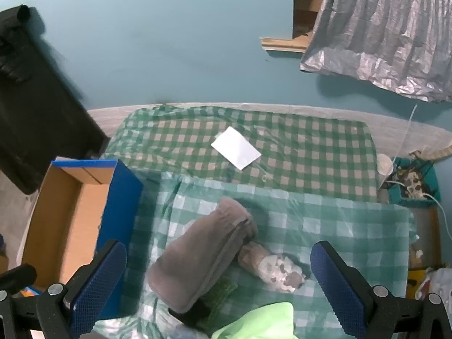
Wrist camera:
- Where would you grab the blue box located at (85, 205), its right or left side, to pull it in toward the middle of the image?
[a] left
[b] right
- [b]
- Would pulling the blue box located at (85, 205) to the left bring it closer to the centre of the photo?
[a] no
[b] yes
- [a]
